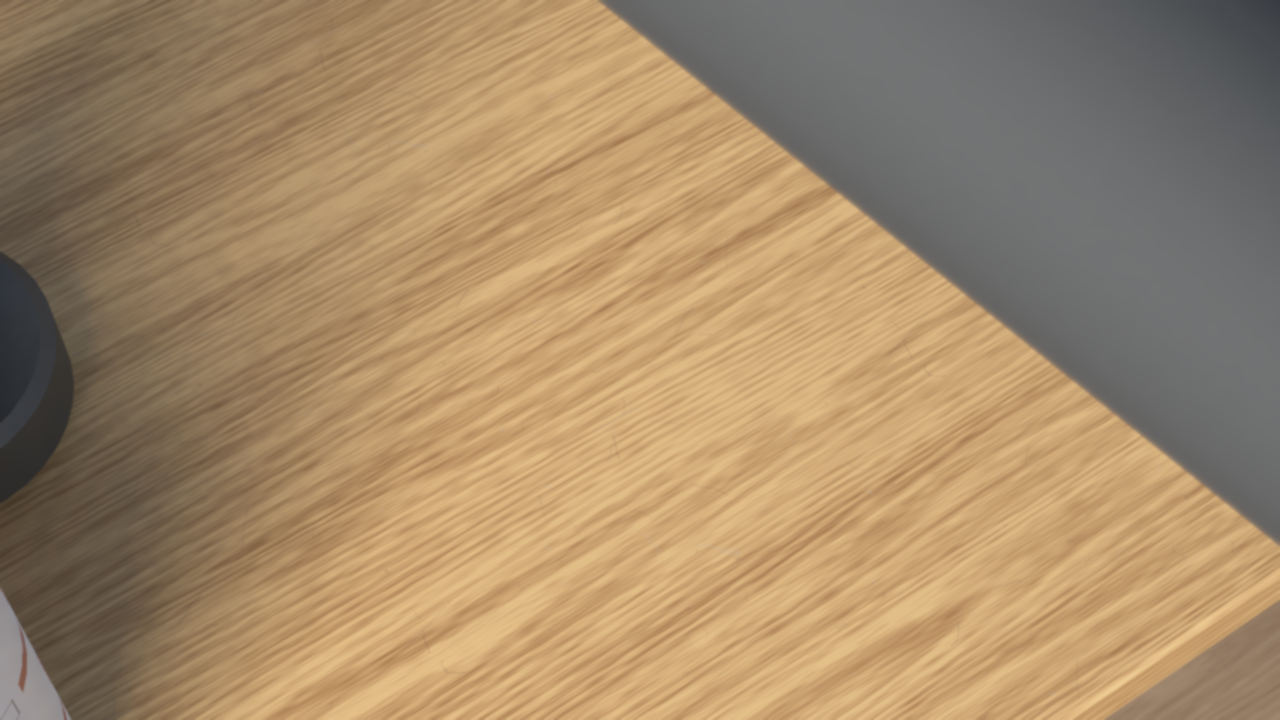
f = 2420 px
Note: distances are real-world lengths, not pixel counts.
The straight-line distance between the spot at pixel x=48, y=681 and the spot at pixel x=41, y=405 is 110 millimetres.
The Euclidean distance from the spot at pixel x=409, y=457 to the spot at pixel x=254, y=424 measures 50 millimetres.
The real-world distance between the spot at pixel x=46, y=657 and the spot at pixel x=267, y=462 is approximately 88 millimetres.
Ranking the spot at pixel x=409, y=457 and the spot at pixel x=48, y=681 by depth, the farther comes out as the spot at pixel x=409, y=457.
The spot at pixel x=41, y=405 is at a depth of 719 millimetres.
